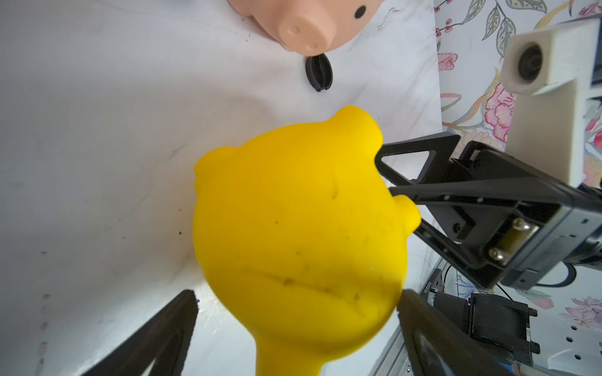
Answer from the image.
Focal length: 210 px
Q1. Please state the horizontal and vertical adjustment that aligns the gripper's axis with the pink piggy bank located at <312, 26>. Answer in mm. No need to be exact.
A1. Aligning the claw with the pink piggy bank located at <312, 26> in the end effector's frame takes 8 mm to the right and 109 mm up.

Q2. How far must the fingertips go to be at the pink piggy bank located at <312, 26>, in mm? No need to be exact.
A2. The pink piggy bank located at <312, 26> is located 137 mm from the end effector's fingertips.

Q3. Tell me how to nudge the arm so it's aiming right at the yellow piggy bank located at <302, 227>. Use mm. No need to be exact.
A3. The in-plane displacement between the gripper axis and the yellow piggy bank located at <302, 227> amounts to 1 mm to the right and 38 mm up.

